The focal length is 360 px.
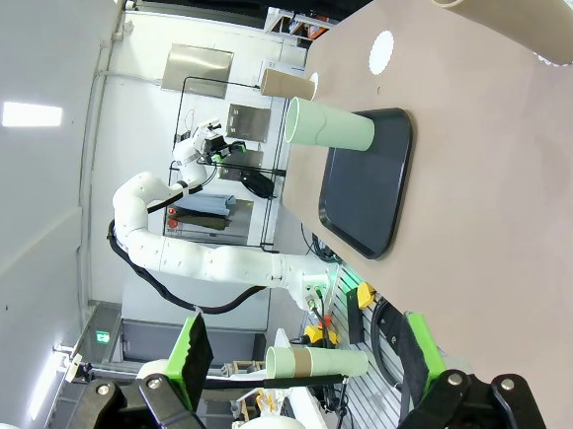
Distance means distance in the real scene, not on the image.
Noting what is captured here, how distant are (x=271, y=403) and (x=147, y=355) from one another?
419.9 centimetres

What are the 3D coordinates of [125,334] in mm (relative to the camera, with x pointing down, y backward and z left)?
(1703, -4594, 2311)

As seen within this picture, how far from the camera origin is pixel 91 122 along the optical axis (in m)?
3.673

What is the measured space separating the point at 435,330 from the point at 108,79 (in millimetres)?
4479

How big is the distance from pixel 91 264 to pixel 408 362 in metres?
4.921

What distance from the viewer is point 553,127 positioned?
283 millimetres

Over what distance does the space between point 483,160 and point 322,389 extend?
859 millimetres

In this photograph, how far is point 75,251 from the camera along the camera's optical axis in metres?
3.929

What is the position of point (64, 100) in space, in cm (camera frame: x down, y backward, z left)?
(-111.0, -286.9, 212.9)

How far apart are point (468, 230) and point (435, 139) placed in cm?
15.2

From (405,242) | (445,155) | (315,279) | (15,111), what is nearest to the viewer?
(445,155)

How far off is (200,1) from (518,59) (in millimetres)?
2524

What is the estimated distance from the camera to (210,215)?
424.7 centimetres

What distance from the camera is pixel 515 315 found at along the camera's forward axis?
0.309 meters

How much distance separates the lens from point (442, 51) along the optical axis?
47.1cm

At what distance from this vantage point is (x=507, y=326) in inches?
12.40

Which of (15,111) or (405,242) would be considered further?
(15,111)

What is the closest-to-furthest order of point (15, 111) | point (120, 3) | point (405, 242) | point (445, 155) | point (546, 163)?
point (546, 163) < point (445, 155) < point (405, 242) < point (15, 111) < point (120, 3)

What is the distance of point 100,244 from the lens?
13.829 feet

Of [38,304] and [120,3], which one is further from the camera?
[120,3]

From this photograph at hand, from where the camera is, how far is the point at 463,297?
15.35 inches

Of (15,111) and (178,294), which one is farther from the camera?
(178,294)

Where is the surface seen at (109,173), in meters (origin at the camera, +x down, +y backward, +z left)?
(-0.524, -4.059, 2.193)
